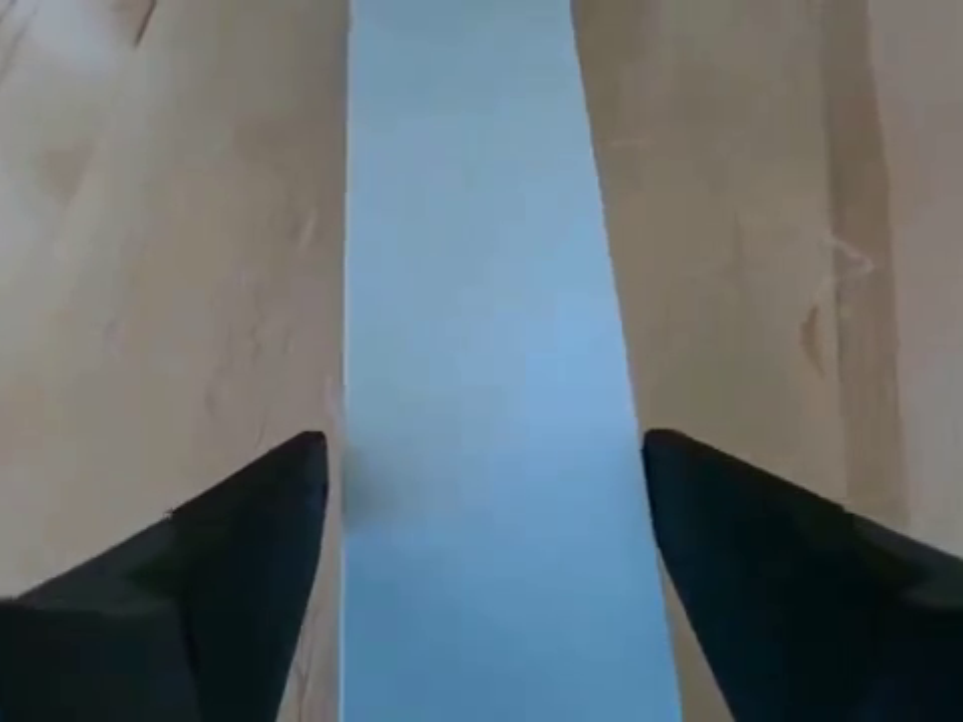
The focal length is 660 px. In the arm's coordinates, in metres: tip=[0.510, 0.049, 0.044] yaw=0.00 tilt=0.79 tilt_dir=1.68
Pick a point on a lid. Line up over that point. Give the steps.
Lid: pixel (470, 402)
Where the gripper would land: (491, 474)
Error right in the image ≈ -0.003 m
Error up in the image ≈ 0.012 m
Image right, in the arm's axes = (cos(yaw), sin(yaw)) = (cos(0.00), sin(0.00)) = (1.000, 0.000)
Image up, in the arm's axes = (-sin(yaw), cos(yaw)) = (0.000, 1.000)
Move = error right * image right + error up * image up = -0.003 * (1.000, 0.000) + 0.012 * (0.000, 1.000) = (-0.003, 0.012) m
New position = tip + move = (0.510, 0.049) + (-0.003, 0.012) = (0.507, 0.061) m
Length of the move = sqrt((-0.003)^2 + 0.012^2) = 0.012 m
Already lined up (within 0.02 m)? 0.012 < 0.02, so yes
